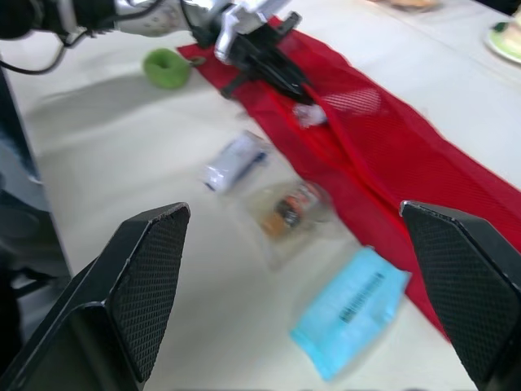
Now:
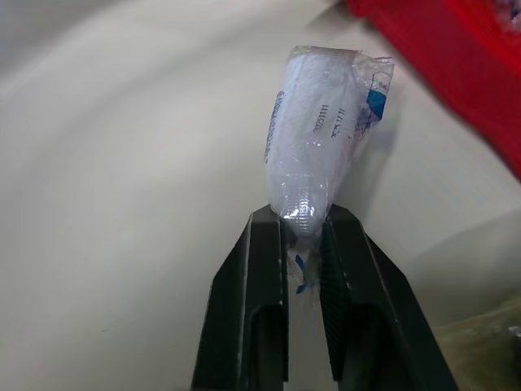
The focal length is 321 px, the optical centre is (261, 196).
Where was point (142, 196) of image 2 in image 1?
[161, 170]
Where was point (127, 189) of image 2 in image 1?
[155, 167]
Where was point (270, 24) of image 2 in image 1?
[220, 117]
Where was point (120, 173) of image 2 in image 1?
[153, 161]
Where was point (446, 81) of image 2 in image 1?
[280, 143]
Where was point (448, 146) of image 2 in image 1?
[277, 164]
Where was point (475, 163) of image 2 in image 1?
[286, 170]
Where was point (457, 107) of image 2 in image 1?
[282, 151]
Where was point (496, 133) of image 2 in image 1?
[292, 160]
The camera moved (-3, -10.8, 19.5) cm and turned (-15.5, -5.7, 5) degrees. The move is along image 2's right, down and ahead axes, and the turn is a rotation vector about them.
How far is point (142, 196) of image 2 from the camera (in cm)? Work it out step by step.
Same point in image 1: (161, 170)
Lens distortion: small
Corrected for the turn = (161, 170) rotated by (15.5, 5.7, -5) degrees = (185, 88)
Shift in y = 88 - 196 = -108 px
Pixels from centre = 88 - 196 = -108 px
Depth = (focal length * move down - pixels from centre * move ahead) / shift = (321 * (-10.8) - (-108) * 19.5) / (-108) = (-3466.8 - (-2106)) / (-108) = -1360.8 / (-108) = 12.6 cm
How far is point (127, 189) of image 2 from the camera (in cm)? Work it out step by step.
Same point in image 1: (155, 167)
Lens distortion: small
Corrected for the turn = (155, 167) rotated by (15.5, 5.7, -5) degrees = (178, 86)
Shift in y = 86 - 189 = -103 px
Pixels from centre = 86 - 196 = -110 px
Depth = (focal length * move down - pixels from centre * move ahead) / shift = (321 * (-10.8) - (-110) * 19.5) / (-103) = (-3466.8 - (-2145)) / (-103) = -1321.8 / (-103) = 12.8 cm
